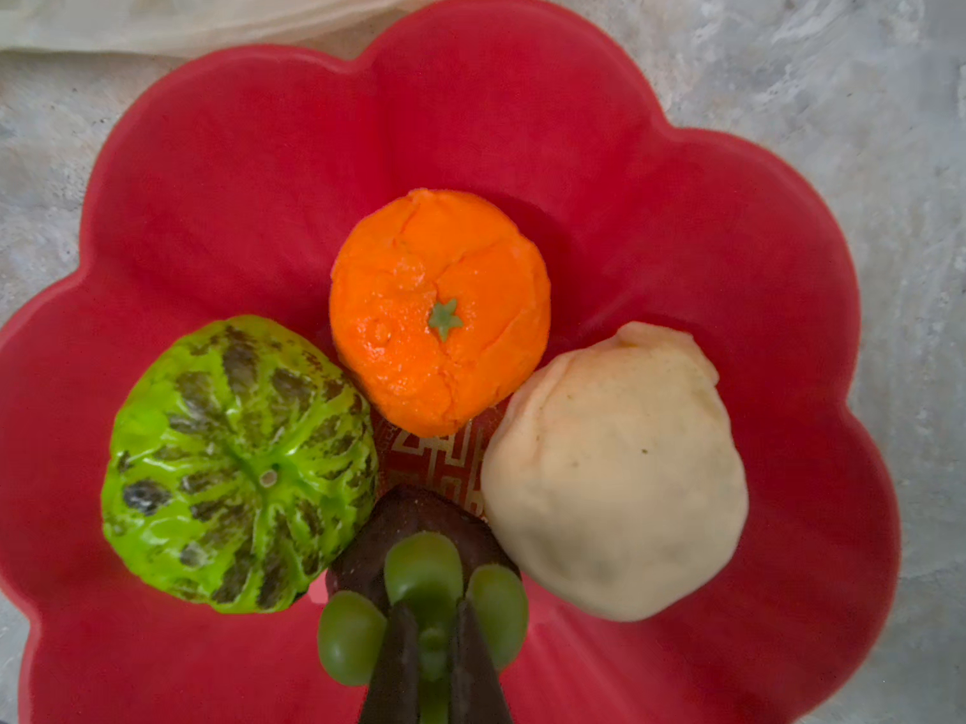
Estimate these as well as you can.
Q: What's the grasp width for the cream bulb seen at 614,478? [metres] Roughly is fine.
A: I'd estimate 0.07 metres.
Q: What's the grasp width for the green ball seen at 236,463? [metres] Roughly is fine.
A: I'd estimate 0.06 metres.
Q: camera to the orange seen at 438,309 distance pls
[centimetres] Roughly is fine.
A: 11 centimetres, roughly.
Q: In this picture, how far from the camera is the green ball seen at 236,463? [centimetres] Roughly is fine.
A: 10 centimetres, roughly.
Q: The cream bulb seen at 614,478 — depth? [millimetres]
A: 109 millimetres or so.
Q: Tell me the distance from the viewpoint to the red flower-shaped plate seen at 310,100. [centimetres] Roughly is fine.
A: About 12 centimetres from the camera.
